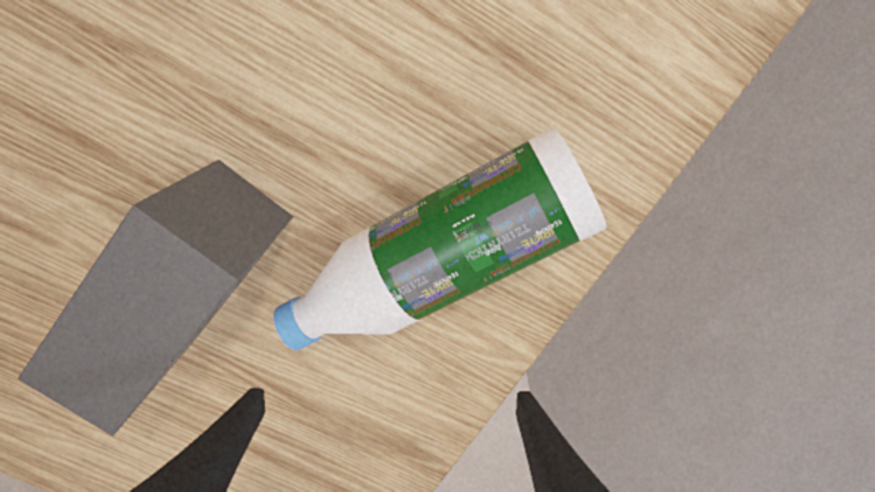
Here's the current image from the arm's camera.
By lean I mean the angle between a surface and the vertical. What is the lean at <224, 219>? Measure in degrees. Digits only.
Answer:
0
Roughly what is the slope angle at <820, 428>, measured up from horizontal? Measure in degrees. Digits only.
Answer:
90
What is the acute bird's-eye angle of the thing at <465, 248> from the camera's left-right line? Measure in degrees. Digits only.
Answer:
30
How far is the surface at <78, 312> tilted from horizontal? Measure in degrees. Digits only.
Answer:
0
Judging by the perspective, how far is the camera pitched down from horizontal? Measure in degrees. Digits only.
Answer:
68
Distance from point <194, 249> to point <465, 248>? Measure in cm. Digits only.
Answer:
13
